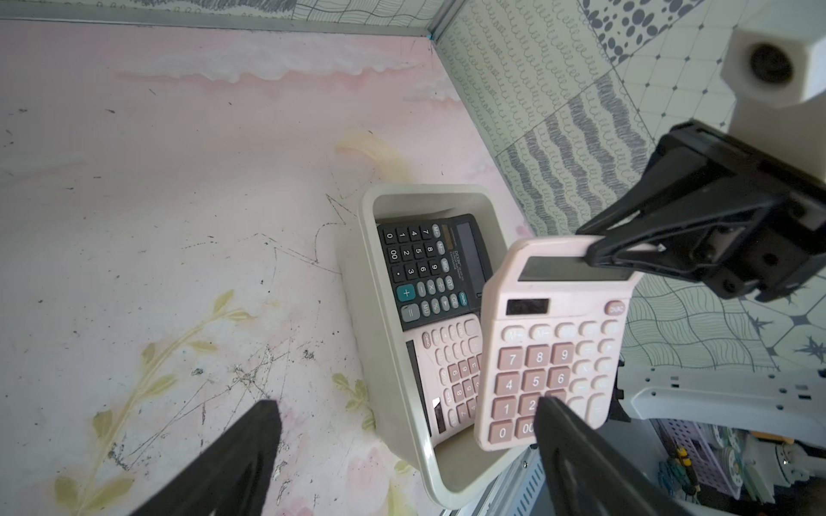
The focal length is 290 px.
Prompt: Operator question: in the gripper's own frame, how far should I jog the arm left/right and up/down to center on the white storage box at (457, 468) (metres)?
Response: Right 0.050 m, down 0.224 m.

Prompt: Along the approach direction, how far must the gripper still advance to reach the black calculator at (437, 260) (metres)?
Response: 0.257 m.

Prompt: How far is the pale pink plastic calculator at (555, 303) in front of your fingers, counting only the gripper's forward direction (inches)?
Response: 3.8 in.

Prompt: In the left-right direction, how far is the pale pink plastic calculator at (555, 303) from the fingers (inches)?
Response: Right 3.9 in.

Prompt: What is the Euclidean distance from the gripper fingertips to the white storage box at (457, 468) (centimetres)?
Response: 25.3 cm.

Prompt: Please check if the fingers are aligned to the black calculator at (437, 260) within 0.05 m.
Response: No.

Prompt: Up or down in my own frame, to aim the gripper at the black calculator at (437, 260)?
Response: Down.

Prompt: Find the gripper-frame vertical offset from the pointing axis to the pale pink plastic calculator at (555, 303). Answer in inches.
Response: Down 1.1 in.

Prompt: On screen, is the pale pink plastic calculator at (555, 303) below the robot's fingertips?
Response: No.

